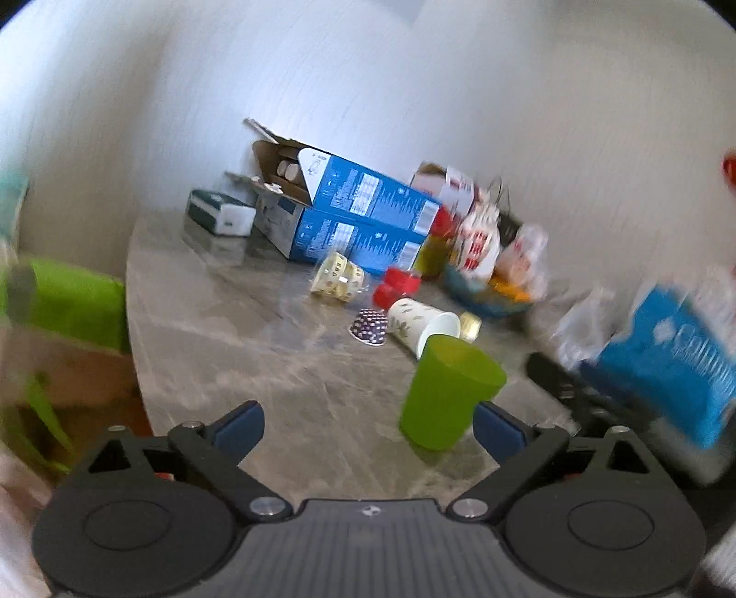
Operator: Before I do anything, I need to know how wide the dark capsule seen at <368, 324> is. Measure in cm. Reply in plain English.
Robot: To grasp the dark capsule seen at <368, 324>, the gripper must open about 4.7 cm.
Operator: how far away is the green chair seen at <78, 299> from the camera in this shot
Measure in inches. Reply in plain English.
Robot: In camera coordinates, the green chair seen at <78, 299> has a depth of 11.9 in.
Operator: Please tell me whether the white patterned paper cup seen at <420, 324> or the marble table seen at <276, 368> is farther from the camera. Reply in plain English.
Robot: Of the white patterned paper cup seen at <420, 324> and the marble table seen at <276, 368>, the one farther from the camera is the white patterned paper cup.
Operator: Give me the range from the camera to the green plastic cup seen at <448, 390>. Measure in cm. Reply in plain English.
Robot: The camera sees the green plastic cup seen at <448, 390> at a depth of 25.1 cm.
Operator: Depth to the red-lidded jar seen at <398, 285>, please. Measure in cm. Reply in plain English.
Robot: In camera coordinates, the red-lidded jar seen at <398, 285> has a depth of 52.8 cm.
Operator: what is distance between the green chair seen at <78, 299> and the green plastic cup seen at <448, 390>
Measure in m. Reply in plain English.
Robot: From the green chair seen at <78, 299> to the green plastic cup seen at <448, 390> it is 0.417 m.
